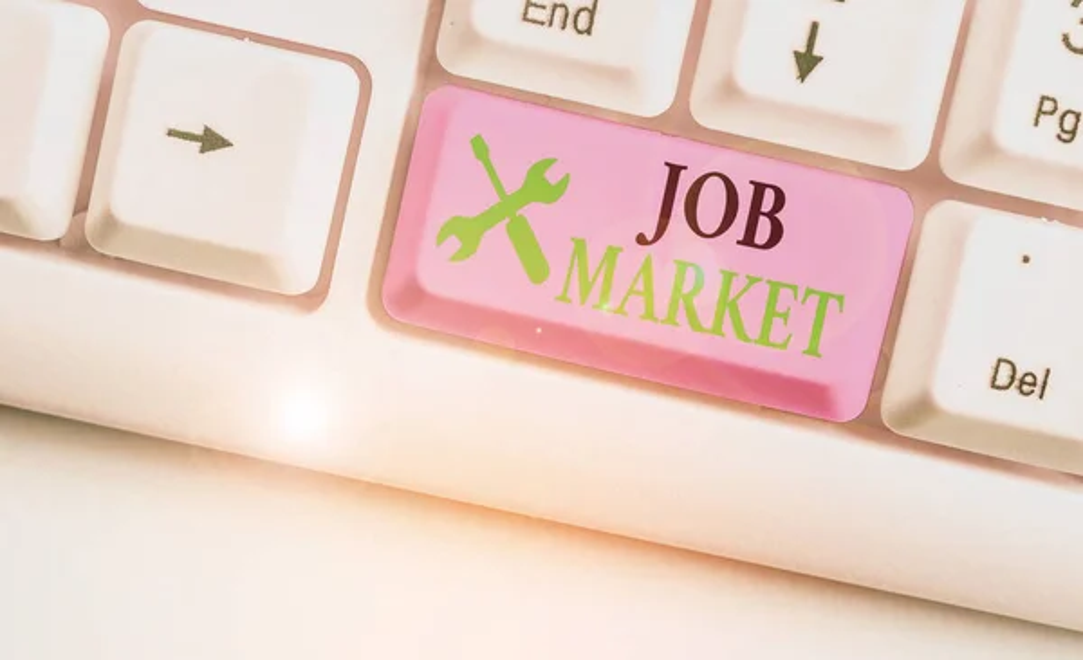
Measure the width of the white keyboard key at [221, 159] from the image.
1.8 cm.
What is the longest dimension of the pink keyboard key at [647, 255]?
3.6 cm.
